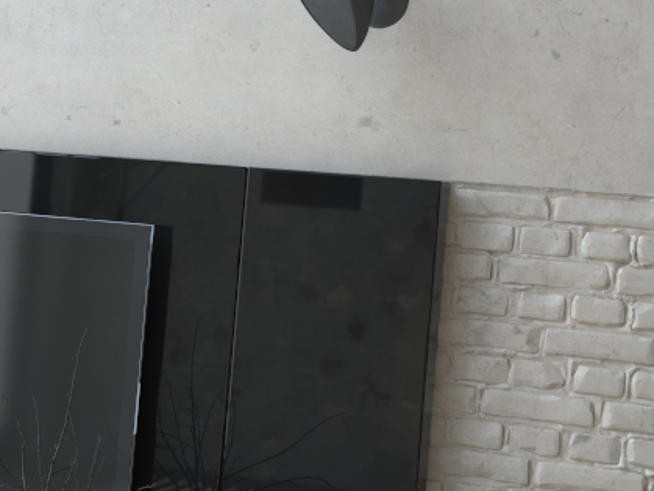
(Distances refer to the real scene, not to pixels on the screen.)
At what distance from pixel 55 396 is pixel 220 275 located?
504 mm

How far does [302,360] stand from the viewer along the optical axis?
3291mm

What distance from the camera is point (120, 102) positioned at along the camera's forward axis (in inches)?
139

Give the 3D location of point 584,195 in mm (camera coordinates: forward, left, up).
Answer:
(3182, -598, 116)

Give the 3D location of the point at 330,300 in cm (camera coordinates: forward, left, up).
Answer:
(327, -1, -13)

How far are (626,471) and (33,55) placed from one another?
1827mm

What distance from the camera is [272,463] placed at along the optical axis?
10.9 feet

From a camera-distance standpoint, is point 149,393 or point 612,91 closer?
point 612,91

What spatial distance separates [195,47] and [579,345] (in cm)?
121

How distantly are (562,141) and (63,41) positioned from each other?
52.3 inches

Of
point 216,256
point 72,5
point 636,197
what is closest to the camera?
point 636,197

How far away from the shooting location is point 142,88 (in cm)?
352

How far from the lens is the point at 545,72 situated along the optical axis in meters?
3.20

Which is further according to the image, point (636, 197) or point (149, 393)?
point (149, 393)

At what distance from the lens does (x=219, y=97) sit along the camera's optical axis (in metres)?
3.46

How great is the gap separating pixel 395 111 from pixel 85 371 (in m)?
0.98

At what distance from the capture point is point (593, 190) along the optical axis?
3.17 meters

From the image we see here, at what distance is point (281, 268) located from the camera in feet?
10.8

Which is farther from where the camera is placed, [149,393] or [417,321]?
[149,393]

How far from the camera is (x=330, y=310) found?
327cm

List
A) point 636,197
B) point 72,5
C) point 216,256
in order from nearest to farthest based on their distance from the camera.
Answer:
point 636,197
point 216,256
point 72,5

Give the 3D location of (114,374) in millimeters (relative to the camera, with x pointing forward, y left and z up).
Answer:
(3368, 509, -309)

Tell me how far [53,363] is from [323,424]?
2.25 ft
